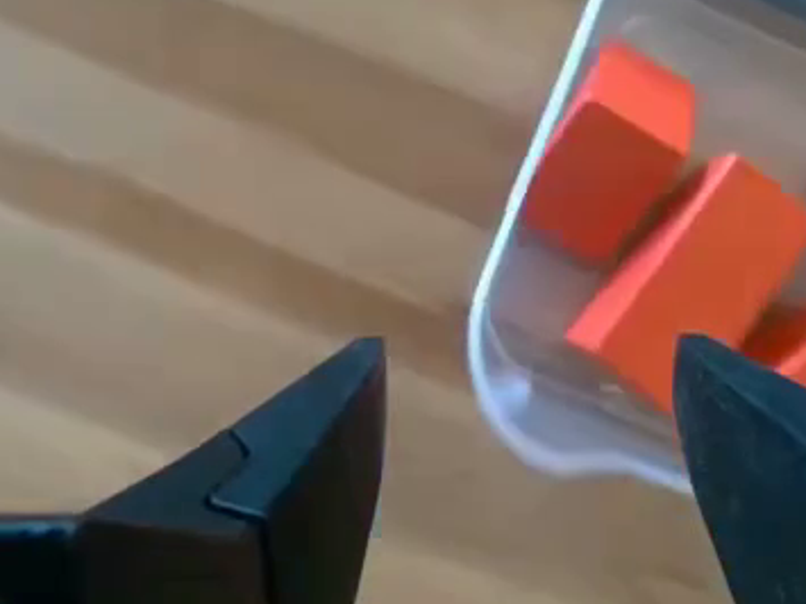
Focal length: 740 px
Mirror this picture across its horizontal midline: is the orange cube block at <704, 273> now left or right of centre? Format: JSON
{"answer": "right"}
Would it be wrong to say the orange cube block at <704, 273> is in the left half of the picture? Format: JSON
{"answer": "yes"}
